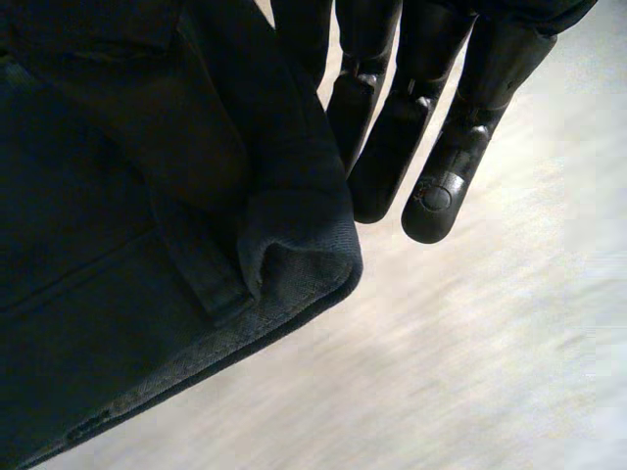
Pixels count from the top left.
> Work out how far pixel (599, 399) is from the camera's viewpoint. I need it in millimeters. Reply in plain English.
The camera is separated from pixel (599, 399) by 511 mm.
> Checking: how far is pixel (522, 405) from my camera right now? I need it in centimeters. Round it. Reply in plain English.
Measured from the camera, pixel (522, 405) is 50 cm away.
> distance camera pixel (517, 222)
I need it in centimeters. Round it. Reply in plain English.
The distance from the camera to pixel (517, 222) is 56 cm.
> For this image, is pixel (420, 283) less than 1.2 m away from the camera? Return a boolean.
true
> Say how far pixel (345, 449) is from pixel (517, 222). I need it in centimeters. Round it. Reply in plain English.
The direct distance between pixel (345, 449) and pixel (517, 222) works out to 39 cm.
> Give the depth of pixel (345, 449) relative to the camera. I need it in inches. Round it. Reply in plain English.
The distance from the camera to pixel (345, 449) is 18 in.
